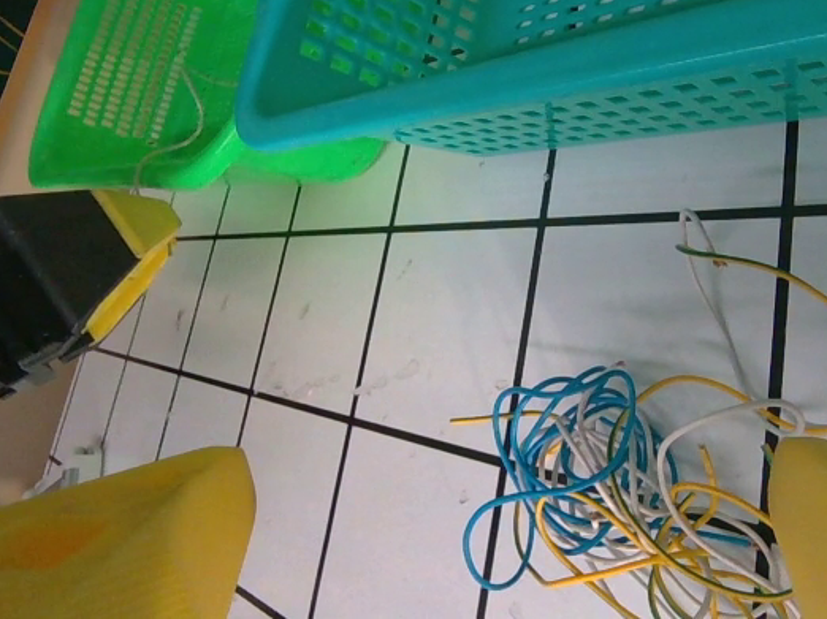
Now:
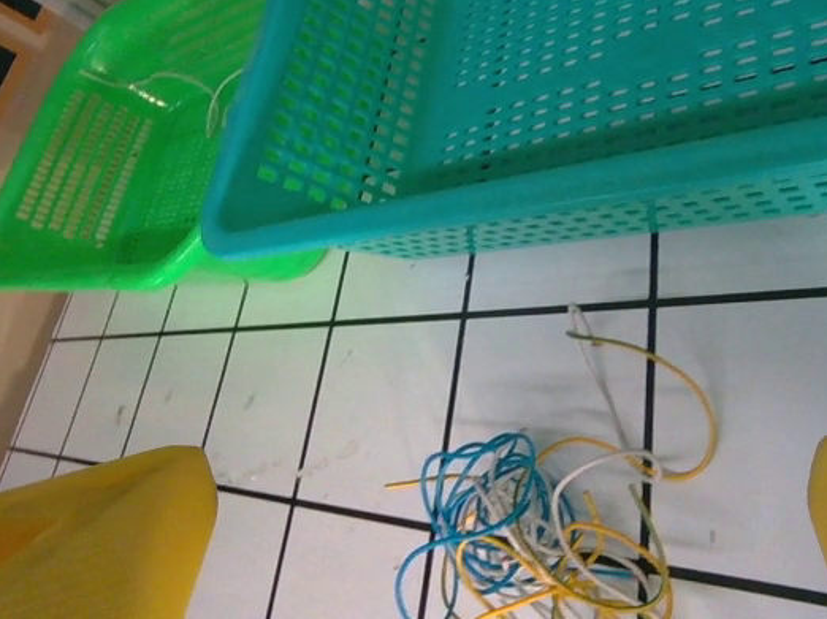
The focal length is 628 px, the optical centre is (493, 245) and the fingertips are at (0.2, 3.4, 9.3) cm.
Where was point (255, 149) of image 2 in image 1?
[296, 21]
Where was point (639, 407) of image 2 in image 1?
[764, 340]
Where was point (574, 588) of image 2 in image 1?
[679, 559]
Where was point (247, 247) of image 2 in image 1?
[285, 136]
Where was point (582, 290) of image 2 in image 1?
[691, 194]
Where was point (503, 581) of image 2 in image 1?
[591, 541]
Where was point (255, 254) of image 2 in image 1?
[294, 143]
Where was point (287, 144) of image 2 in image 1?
[334, 16]
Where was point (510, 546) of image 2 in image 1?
[603, 506]
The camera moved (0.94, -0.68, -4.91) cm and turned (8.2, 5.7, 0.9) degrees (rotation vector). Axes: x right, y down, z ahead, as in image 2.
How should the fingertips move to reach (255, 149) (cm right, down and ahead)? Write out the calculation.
In image 1: (296, 21)
Lens distortion: small
Corrected for the turn = (296, 21) rotated by (-8.2, -5.7, -0.9) degrees = (231, 115)
Disparity in y = 115 - 149 = -34 px
Pixels from centre = 115 - 245 = -130 px
Depth = (focal length * move down - pixels from centre * move ahead) / disparity = (628 * (-0.68) - (-130) * (-4.91)) / (-34) = (-427.04 - 638.3) / (-34) = -1065.34 / (-34) = 31.3 cm
Right of the camera = (x - centre x) * depth / focal length = (255 - 493) * 31.3 / 628 = -11.9 cm
Down from the camera = (y - centre y) * depth / focal length = (149 - 245) * 31.3 / 628 = -4.8 cm
From the fingertips = (right, down, depth) - fingertips = (-11.9, -4.8, 31.3) - (0.2, 3.4, 9.3) = (-12.1, -8.2, 22.0) cm
Would the fingertips close on that exact spot? no
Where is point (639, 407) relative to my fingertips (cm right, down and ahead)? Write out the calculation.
In image 1: (764, 340)
Lens distortion: small
Corrected for the turn = (764, 340) rotated by (-8.2, -5.7, -0.9) degrees = (702, 425)
Disparity in x = 702 - 639 = 63 px
Pixels from centre = 702 - 493 = 209 px
Depth = (focal length * move right - pixels from centre * move ahead) / disparity = (628 * 0.94 - 209 * (-4.91)) / 63 = (590.32 - (-1026.19)) / 63 = 1616.51 / 63 = 25.7 cm
Right of the camera = (x - centre x) * depth / focal length = (639 - 493) * 25.7 / 628 = 6.0 cm
Down from the camera = (y - centre y) * depth / focal length = (407 - 245) * 25.7 / 628 = 6.6 cm
From the fingertips = (right, down, depth) - fingertips = (6.0, 6.6, 25.7) - (0.2, 3.4, 9.3) = (5.8, 3.2, 16.4) cm
Would the fingertips close on that exact spot? no
